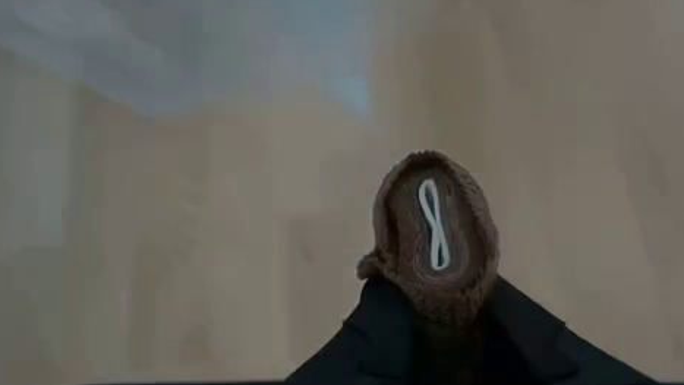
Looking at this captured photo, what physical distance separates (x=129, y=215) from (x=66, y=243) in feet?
0.128

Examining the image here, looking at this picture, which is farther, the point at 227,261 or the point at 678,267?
the point at 227,261

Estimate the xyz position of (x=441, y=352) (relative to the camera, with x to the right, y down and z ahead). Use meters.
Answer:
(0.018, 0.029, 0.085)

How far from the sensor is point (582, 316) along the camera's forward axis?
0.669 ft

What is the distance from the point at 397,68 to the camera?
26.9 centimetres

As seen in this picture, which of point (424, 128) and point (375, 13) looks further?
point (375, 13)

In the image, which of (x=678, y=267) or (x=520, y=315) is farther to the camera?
(x=678, y=267)

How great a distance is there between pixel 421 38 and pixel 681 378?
214mm

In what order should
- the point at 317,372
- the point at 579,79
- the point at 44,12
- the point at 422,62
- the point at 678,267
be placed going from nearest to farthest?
the point at 317,372 < the point at 678,267 < the point at 579,79 < the point at 422,62 < the point at 44,12

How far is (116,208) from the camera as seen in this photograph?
0.924 feet

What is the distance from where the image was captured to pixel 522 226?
0.734 ft

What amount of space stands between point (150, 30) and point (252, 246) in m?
0.164

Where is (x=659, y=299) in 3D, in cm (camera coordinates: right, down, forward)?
(14.4, 4.8, 19.8)

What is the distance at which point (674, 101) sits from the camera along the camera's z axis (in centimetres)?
22.4

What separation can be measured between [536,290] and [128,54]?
281 millimetres

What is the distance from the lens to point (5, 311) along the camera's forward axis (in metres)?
0.277

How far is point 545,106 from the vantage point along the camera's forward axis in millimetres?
240

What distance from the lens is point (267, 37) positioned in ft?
0.972

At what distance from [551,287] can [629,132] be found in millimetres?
90

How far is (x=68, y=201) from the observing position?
0.291 meters

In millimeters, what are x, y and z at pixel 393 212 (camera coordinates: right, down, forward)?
(11, 4, 99)

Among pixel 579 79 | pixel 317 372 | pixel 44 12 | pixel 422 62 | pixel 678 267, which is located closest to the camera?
pixel 317 372

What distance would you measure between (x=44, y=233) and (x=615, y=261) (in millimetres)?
307
